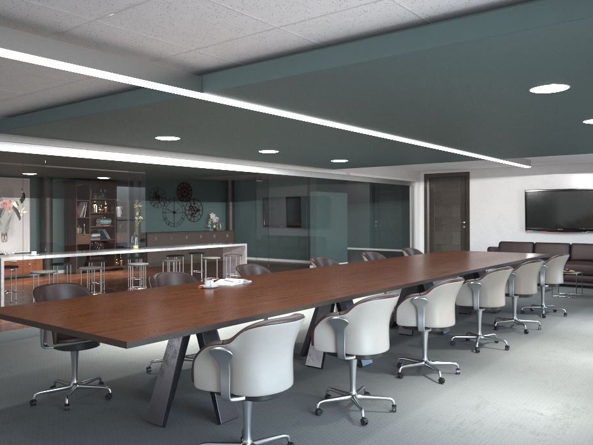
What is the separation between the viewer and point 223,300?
11.7 ft

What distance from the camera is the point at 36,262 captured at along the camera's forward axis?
19.4 feet

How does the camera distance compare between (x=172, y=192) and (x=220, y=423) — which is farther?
(x=172, y=192)

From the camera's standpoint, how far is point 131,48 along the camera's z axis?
128 inches

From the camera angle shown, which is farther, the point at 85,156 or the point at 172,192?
the point at 172,192

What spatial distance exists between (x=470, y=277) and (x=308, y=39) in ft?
16.3

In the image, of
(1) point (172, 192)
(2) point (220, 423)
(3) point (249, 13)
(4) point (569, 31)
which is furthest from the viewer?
(1) point (172, 192)

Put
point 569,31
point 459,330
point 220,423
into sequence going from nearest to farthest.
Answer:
point 569,31 → point 220,423 → point 459,330

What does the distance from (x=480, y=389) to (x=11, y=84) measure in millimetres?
4010

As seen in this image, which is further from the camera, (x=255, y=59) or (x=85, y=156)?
(x=85, y=156)

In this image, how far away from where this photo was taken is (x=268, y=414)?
11.7 feet

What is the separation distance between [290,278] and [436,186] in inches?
333

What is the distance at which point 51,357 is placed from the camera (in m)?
5.03

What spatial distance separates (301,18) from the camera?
9.03ft

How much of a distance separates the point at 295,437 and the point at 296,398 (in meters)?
0.68

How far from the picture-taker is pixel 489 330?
611 centimetres

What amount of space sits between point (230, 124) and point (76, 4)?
247cm

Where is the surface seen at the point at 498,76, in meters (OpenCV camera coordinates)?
(1.16, -0.84, 3.28)

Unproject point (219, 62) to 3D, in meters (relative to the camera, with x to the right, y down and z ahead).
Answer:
(-0.48, -1.00, 3.55)

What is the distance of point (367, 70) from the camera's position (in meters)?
3.12

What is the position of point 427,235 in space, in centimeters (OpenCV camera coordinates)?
(291, 28, 1265)

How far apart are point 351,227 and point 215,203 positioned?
6245 millimetres

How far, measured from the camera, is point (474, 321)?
6.63 meters
